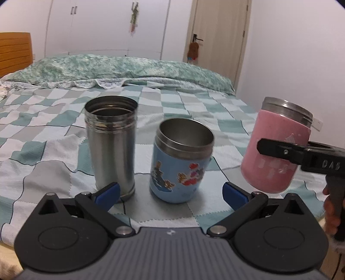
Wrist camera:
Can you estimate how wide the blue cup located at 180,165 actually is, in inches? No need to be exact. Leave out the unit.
3
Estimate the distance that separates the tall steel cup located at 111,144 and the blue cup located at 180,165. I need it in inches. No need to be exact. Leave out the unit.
3
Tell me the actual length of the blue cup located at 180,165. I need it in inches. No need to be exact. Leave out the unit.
5
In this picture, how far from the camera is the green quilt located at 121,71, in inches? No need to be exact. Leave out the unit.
35
